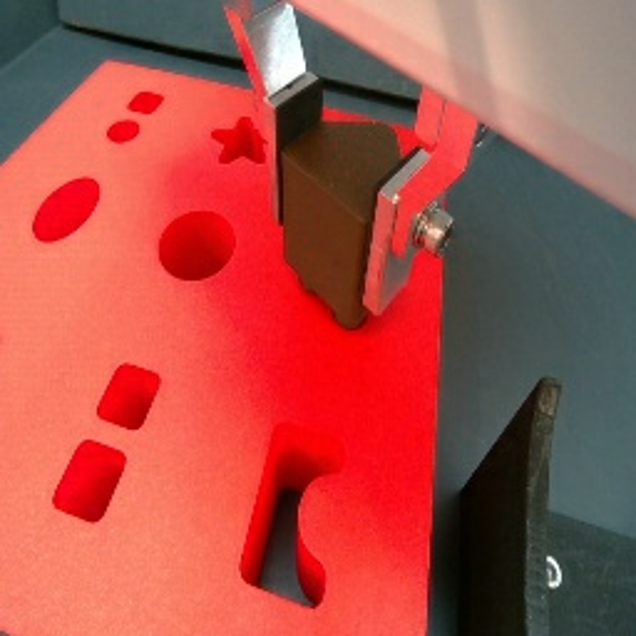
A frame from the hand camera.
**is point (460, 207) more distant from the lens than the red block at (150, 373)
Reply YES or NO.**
YES

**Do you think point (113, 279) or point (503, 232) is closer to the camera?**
point (113, 279)

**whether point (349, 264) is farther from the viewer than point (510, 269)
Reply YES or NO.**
NO

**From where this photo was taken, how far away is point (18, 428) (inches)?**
roughly 5.3in

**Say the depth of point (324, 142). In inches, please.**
roughly 5.3in

